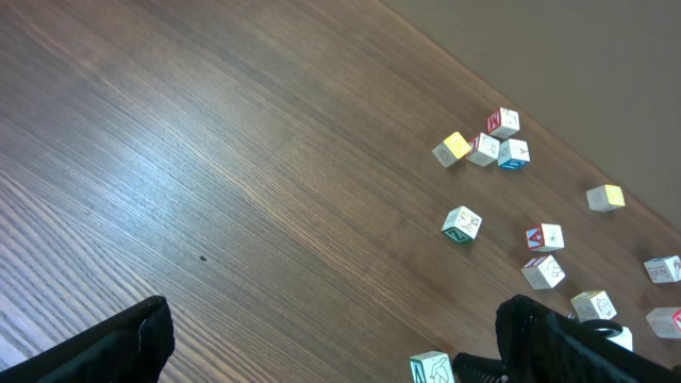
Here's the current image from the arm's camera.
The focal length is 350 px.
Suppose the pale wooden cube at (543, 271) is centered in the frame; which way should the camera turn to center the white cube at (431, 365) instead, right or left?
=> Left
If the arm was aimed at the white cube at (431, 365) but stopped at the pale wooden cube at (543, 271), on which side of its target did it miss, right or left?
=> Right
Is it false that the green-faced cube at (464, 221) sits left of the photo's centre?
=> Yes
